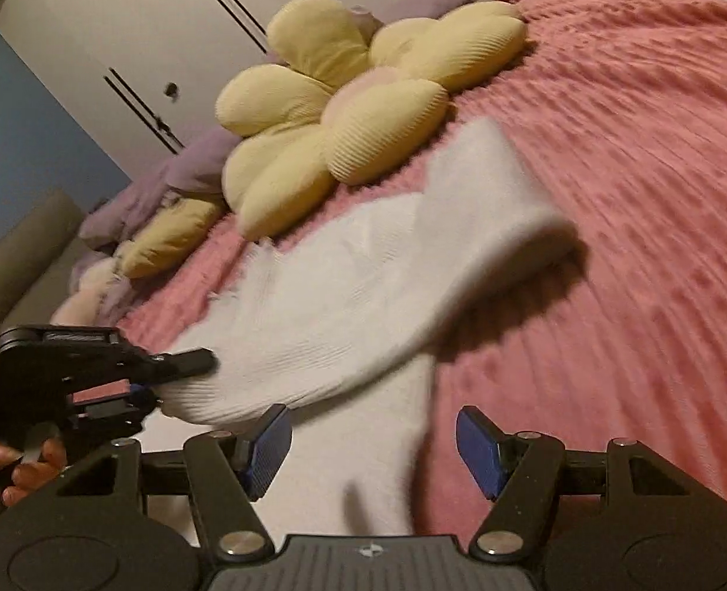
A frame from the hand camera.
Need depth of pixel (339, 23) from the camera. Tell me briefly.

Estimated at 639mm.

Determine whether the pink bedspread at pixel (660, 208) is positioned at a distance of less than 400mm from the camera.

Yes

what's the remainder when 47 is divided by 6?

The remainder is 5

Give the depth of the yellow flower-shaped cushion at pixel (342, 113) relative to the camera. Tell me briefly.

It's roughly 488mm from the lens.

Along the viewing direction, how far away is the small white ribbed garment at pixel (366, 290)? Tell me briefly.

I'd estimate 284mm.

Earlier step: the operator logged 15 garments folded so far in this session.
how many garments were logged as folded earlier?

15 garments were logged as folded.

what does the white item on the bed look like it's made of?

It looks like a soft knitted fabric.

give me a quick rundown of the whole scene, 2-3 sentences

A white garment is lying on a pink ribbed bedspread, with part of it folded over. Yellow and purple cushions sit behind it, and there's a pale cupboard and a blue wall in the background. A second handheld gripper is at the left, close to the garment.

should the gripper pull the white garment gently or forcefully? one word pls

Gently

